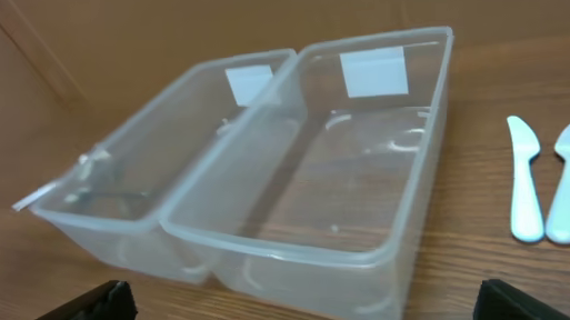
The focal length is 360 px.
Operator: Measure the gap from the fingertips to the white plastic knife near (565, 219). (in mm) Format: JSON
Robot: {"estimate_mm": 276}
